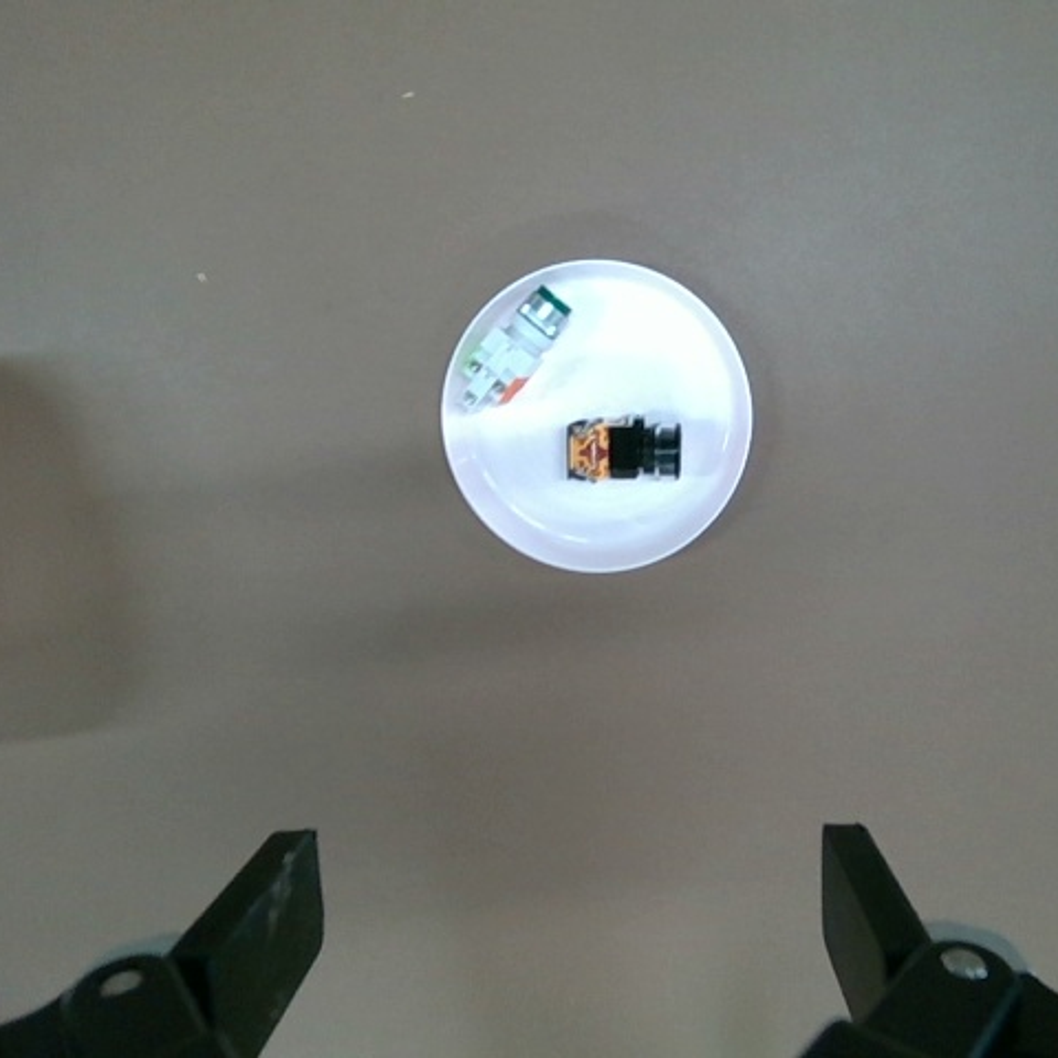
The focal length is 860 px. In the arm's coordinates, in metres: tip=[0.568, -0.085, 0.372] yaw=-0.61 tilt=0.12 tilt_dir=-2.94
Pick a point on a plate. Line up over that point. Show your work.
Plate: at (688, 508)
Where the gripper would land: (653, 505)
Error right in the picture ~ 0.022 m
Error up in the picture ~ 0.000 m
Picture right, in the arm's axes = (cos(yaw), sin(yaw)) = (cos(-0.61), sin(-0.61)) = (0.820, -0.573)
Picture up, in the arm's axes = (-sin(yaw), cos(yaw)) = (0.573, 0.820)
Move = error right * picture right + error up * picture up = 0.022 * (0.820, -0.573) + 0.000 * (0.573, 0.820) = (0.018, -0.013) m
Target = tip + move = (0.568, -0.085) + (0.018, -0.013) = (0.586, -0.098) m
Distance to move = sqrt(0.018**2 + (-0.013)**2) = 0.022 m
Already lined up (within 0.02 m)? 0.022 >= 0.02, so no
